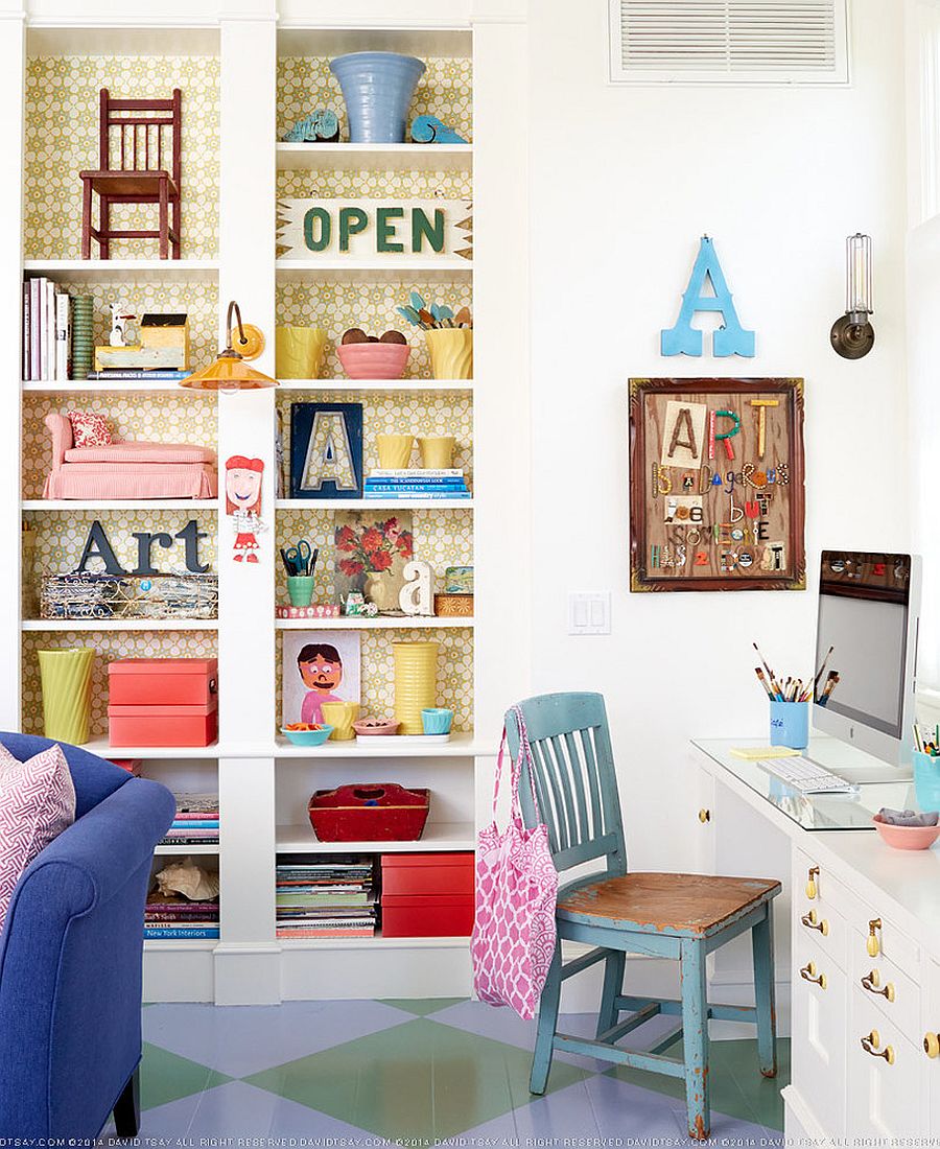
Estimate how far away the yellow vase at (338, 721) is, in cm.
358.0
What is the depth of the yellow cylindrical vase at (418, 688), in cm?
356.4
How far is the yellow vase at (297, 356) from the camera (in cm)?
353.5
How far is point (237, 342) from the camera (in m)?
3.18
